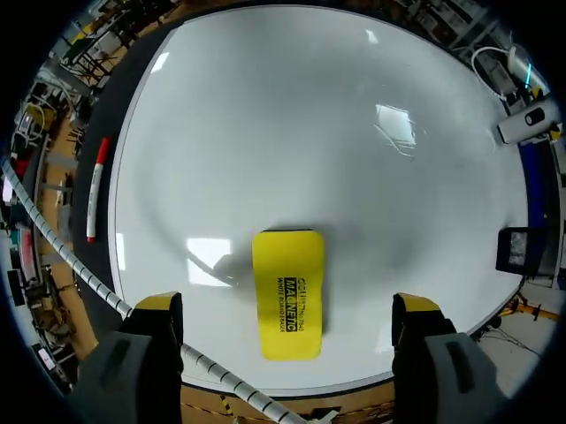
Quick check: how far is the eraser near (288, 291) from the spot at pixel (406, 134)?
A: 19.1 cm
B: 11.6 cm

A

Quick check: how far is the spot at pixel (345, 184) from the spot at pixel (172, 170)?
A: 15.9 cm
B: 9.9 cm

A

Quick check: how far is the spot at pixel (146, 199) from the spot at pixel (392, 246)?
A: 64.1 cm
B: 104.1 cm
C: 39.5 cm
D: 24.4 cm

D

Quick check: how far is the spot at pixel (190, 204) from the spot at pixel (317, 352)?
A: 35.9 cm
B: 16.8 cm
C: 7.9 cm
D: 76.5 cm

B

Estimate depth: the eraser near (288, 291).
A: 12.5 cm
B: 7.4 cm

A

Work out how far the spot at pixel (406, 134) is from the camera's viewpoint.
A: 7.6 cm
B: 15.5 cm

B

